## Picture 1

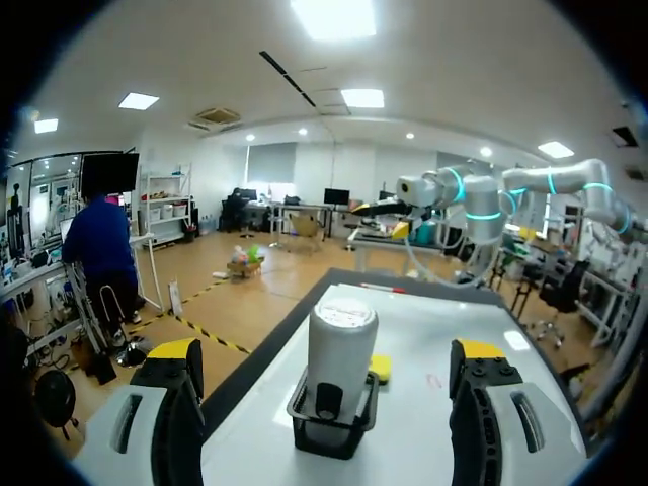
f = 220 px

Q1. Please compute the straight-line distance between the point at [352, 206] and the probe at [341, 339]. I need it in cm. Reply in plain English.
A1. That's roughly 497.7 centimetres.

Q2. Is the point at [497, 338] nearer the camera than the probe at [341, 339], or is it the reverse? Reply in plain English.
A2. It looks like the probe at [341, 339] is nearer.

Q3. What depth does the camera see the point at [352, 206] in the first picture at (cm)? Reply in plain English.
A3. Somewhere near 494.9 centimetres.

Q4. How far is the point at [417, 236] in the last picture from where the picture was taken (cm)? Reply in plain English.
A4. The point at [417, 236] in the last picture sits about 153.9 centimetres away.

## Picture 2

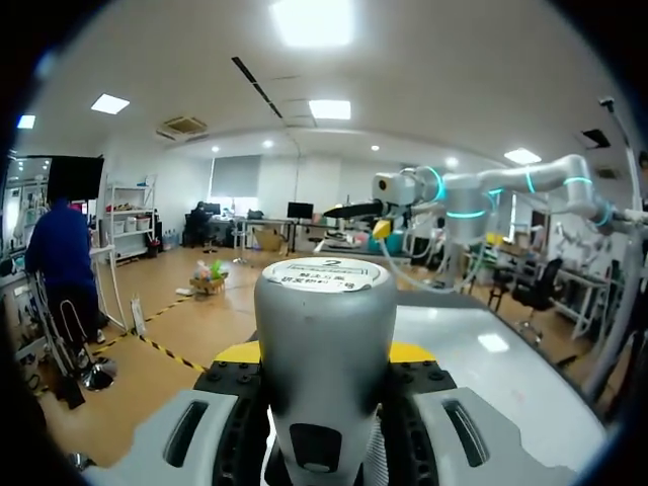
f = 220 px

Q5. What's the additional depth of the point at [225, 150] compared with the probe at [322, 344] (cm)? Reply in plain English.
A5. It's 431.2 centimetres farther away.

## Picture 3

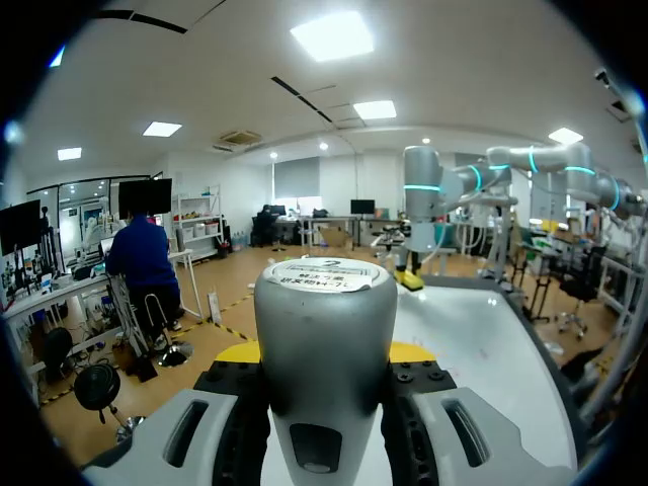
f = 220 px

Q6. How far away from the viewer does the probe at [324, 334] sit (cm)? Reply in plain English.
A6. The camera is 6.0 centimetres from the probe at [324, 334].

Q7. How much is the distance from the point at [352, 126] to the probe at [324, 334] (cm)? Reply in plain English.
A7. 431.9 centimetres or so.

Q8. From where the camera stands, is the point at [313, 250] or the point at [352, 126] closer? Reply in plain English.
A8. Should be the point at [352, 126].

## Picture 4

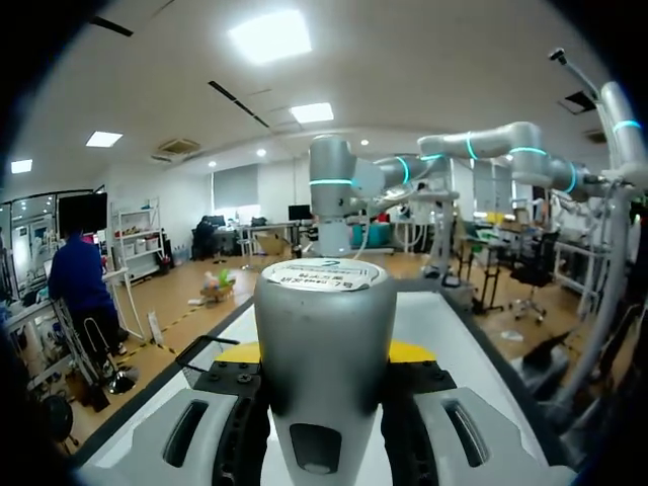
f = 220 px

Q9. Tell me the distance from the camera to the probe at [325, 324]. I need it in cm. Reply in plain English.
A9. 6.1 centimetres, roughly.

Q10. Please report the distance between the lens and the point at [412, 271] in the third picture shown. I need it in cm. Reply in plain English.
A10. Estimated at 64.1 centimetres.

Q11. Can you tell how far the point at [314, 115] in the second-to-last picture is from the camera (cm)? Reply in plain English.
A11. I'd say 306.8 centimetres.

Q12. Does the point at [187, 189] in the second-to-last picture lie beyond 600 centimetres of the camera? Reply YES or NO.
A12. NO

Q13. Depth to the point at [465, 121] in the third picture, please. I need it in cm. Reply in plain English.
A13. Depth: 273.3 centimetres.

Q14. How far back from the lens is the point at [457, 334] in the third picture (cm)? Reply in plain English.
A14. Maybe 41.8 centimetres.

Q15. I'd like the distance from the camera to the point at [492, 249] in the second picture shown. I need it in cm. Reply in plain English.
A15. Maybe 357.8 centimetres.

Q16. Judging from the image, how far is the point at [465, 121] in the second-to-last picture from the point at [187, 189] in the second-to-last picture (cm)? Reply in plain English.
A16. 583.0 centimetres

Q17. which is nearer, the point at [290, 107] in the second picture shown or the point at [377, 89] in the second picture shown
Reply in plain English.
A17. Looks like the point at [377, 89] in the second picture shown.

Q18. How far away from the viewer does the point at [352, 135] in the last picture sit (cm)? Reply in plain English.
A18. It's roughly 375.7 centimetres from the lens.

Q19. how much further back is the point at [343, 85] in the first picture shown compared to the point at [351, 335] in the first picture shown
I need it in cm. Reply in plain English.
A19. Something like 217.7 centimetres.

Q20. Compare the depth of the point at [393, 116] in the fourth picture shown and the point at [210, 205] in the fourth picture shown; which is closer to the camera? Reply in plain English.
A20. Should be the point at [393, 116] in the fourth picture shown.

